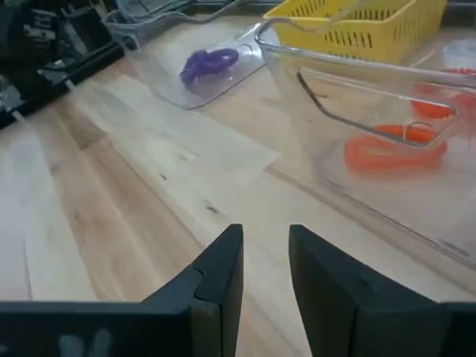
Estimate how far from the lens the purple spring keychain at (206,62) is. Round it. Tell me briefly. The purple spring keychain at (206,62) appears at a camera distance of 42 centimetres.
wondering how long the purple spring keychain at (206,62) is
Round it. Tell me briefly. The estimated length of the purple spring keychain at (206,62) is 8 centimetres.
